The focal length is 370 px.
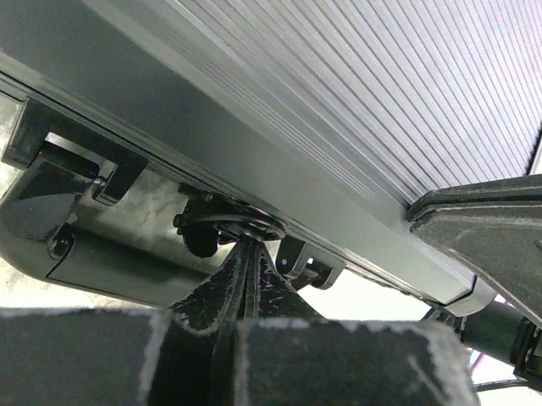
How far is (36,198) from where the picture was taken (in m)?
0.113

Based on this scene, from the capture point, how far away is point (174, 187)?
179 mm

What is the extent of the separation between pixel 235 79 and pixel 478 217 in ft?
0.281

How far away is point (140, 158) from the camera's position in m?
0.113

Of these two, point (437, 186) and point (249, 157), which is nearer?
point (249, 157)

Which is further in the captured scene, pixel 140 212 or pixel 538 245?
pixel 140 212

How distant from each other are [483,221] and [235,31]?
9.1cm

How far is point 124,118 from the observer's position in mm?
73

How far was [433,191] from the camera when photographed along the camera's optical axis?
0.126 m

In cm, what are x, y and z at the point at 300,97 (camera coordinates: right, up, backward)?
(0.7, 2.6, -9.0)

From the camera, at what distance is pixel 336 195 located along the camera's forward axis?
0.106m

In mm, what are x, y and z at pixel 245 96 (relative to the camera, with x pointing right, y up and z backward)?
(-6, 23, -79)

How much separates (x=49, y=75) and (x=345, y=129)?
0.071 m

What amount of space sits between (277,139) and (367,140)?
36 millimetres

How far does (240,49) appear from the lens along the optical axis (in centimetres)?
7.7

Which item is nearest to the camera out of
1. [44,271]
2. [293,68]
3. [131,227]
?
[293,68]

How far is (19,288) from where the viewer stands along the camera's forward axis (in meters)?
0.143
